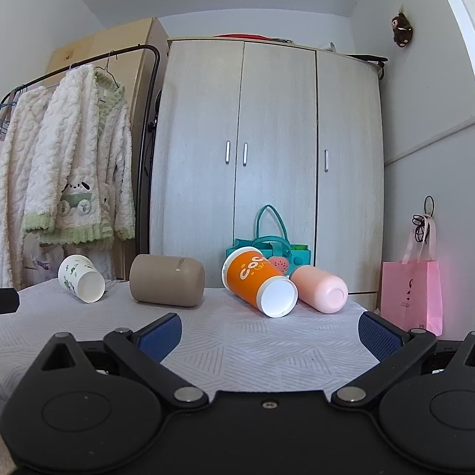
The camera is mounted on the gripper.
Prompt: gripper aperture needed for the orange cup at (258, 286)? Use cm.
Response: 7.1 cm

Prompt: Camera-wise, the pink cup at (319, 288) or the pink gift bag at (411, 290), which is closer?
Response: The pink cup

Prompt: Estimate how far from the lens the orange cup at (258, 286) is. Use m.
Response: 0.390 m

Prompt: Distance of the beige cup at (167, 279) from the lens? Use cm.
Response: 37.9 cm

